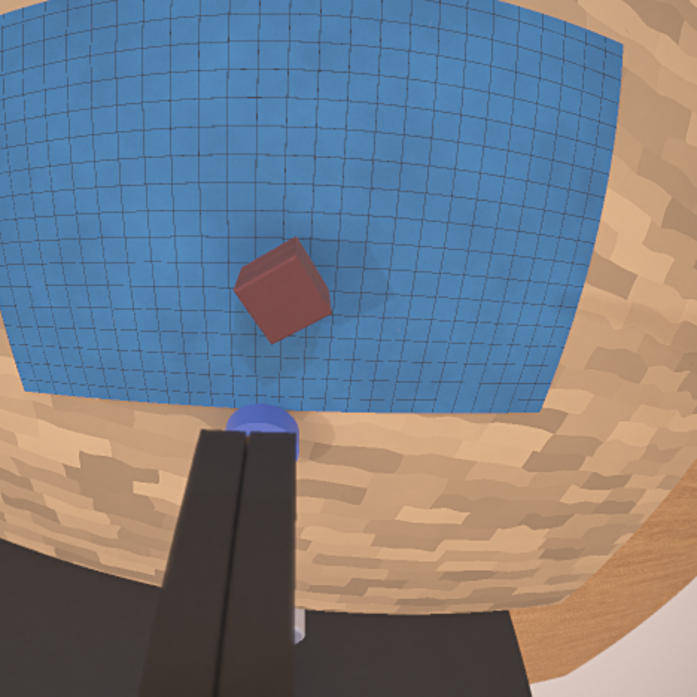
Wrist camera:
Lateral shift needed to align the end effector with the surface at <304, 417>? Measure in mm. Approximately 17 mm right.
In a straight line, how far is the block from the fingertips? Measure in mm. approx 111 mm
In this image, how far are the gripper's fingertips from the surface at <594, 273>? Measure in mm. 250 mm in a straight line.
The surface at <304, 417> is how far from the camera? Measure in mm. Looks like 287 mm.
